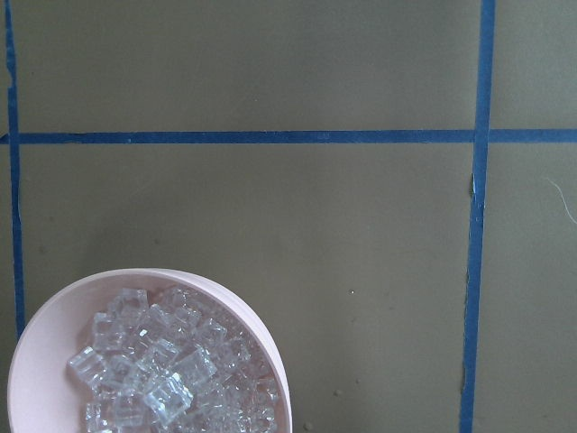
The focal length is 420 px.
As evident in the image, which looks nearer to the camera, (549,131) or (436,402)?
(549,131)

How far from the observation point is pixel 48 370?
31.7 cm

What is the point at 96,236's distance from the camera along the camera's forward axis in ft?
1.235

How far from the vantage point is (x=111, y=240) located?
0.375 metres

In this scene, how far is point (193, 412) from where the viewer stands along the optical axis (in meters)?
0.323

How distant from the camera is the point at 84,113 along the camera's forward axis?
14.49 inches

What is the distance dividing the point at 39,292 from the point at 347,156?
0.311m

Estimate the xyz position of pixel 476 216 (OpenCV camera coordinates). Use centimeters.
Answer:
(14.7, 0.1, 32.8)

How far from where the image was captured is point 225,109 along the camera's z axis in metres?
0.349

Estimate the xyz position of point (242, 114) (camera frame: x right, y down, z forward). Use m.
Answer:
(-0.039, -0.084, 0.348)

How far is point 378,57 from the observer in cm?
32.8

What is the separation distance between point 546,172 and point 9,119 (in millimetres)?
460

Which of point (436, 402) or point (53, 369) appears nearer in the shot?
point (53, 369)

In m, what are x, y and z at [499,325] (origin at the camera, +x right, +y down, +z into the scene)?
(0.168, 0.088, 0.333)

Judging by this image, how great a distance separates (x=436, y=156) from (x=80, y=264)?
0.325 m

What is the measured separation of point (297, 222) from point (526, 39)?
22.4cm

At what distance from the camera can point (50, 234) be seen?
0.383m

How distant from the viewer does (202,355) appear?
0.318 m

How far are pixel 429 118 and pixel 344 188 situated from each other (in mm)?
85

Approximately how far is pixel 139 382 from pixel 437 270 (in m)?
0.252
